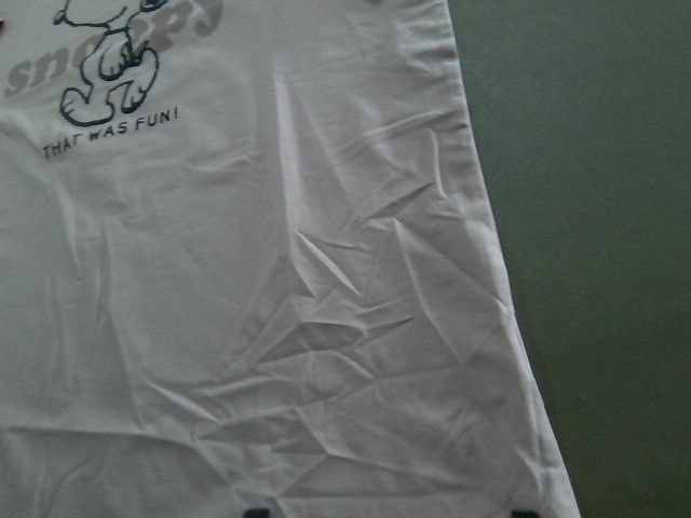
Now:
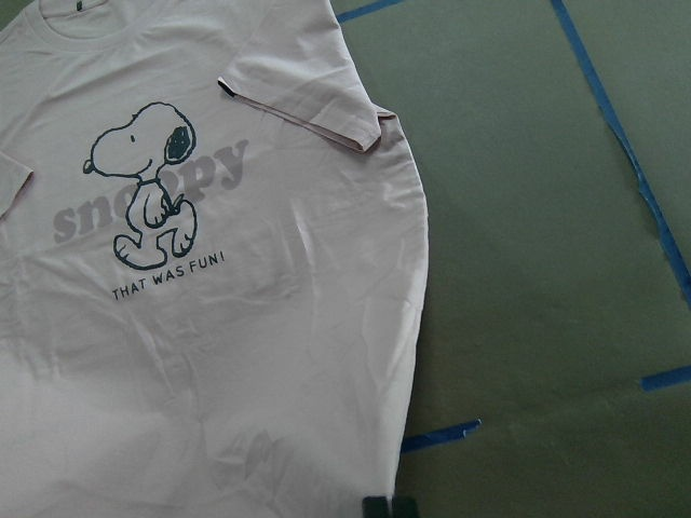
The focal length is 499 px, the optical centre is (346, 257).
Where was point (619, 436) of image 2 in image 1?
out of view
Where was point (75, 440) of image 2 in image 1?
out of view
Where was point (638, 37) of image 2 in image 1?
out of view
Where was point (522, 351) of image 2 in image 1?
[668, 412]
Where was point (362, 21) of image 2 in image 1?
out of view
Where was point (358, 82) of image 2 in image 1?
out of view
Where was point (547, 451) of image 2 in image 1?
out of view
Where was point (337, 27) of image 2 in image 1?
out of view
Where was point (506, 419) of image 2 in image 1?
out of view
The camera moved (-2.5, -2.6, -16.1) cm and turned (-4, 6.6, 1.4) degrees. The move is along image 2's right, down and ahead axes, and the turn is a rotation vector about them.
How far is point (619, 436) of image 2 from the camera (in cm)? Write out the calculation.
Match in image 1: out of view, so can't triangulate
Depth ≈ 35.8 cm
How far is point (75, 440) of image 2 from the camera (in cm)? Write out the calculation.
Match in image 1: out of view, so can't triangulate
Depth ≈ 41.2 cm
